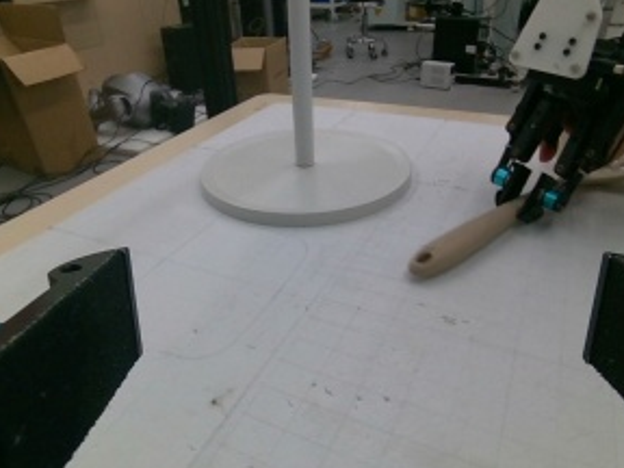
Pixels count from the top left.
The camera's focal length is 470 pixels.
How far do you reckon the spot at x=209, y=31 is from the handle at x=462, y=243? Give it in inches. That's roughly 52.1 in.
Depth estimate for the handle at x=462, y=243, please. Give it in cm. Close to 34.0 cm.
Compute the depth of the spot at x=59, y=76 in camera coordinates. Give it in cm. I'd say 194.9 cm.
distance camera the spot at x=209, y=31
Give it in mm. 1432 mm, roughly.
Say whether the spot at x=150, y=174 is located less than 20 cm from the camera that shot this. no
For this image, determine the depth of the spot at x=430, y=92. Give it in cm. 300.9 cm, roughly.
